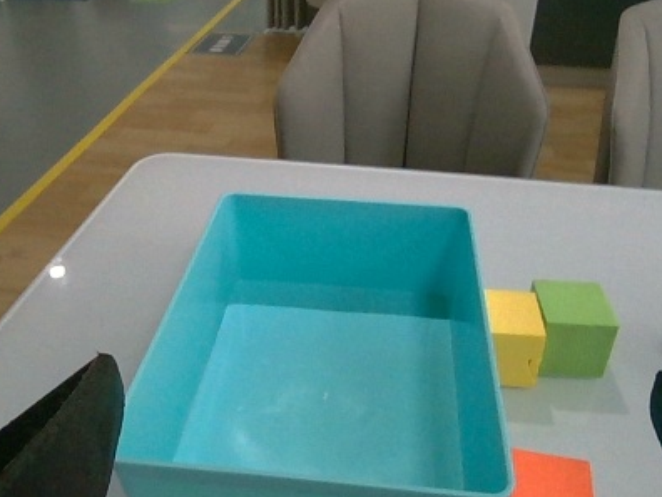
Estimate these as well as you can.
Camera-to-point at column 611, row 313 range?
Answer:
~56.4 cm
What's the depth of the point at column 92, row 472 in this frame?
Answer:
~8.9 cm
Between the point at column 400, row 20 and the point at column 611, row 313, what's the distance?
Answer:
~59.0 cm
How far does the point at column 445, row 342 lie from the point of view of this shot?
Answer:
~63.0 cm
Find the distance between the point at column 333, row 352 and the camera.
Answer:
~61.8 cm
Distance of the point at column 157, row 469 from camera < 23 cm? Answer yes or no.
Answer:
no
